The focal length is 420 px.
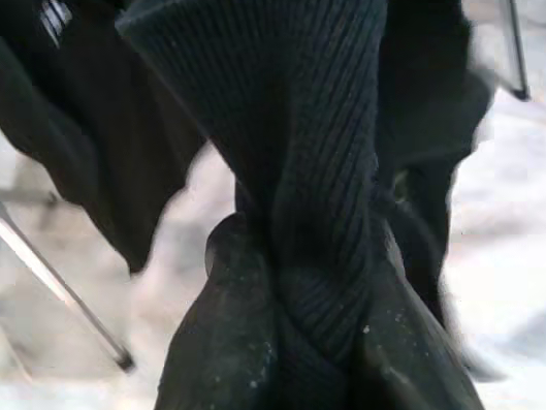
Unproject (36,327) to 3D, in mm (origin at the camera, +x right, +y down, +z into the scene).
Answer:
(-456, 237, 791)

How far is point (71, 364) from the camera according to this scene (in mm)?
753

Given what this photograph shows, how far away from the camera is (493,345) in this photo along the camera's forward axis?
2.417 ft

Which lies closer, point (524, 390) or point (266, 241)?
point (266, 241)

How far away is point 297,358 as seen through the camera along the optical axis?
59 millimetres

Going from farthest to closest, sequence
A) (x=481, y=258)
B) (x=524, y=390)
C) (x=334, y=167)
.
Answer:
(x=481, y=258) > (x=524, y=390) > (x=334, y=167)

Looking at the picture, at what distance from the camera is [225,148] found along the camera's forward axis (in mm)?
72

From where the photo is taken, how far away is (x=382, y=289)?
0.200ft

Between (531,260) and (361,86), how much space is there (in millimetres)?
927

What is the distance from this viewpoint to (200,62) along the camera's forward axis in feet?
0.217

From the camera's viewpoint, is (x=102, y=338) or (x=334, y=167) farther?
(x=102, y=338)

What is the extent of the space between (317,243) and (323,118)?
0.059ft

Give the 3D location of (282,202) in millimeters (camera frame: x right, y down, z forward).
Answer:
(1, 0, 65)

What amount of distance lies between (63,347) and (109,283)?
142 mm

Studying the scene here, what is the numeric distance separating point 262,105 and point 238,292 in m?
0.030

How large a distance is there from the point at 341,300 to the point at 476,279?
2.797 ft

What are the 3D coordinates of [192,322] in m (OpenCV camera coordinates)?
(-0.011, 0.017, 0.059)

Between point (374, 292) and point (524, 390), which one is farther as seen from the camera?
point (524, 390)

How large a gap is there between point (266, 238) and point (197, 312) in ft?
0.060

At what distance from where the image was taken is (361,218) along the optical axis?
6.1cm

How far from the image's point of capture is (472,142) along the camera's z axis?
0.156 m

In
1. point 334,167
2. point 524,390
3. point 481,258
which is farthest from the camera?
point 481,258

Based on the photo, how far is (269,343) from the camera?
0.055 metres
